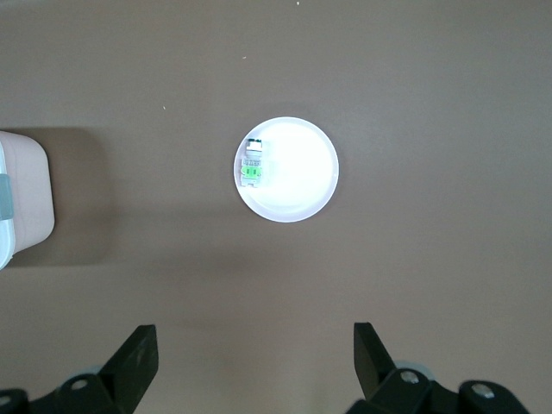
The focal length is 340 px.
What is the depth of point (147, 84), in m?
0.587
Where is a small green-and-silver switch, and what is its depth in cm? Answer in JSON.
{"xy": [252, 165], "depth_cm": 57.5}
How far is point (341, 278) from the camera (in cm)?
62.7
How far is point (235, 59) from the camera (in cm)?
57.9
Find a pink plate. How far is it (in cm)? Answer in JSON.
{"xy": [302, 185], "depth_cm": 60.1}
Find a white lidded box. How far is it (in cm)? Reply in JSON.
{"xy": [25, 194], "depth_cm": 52.1}
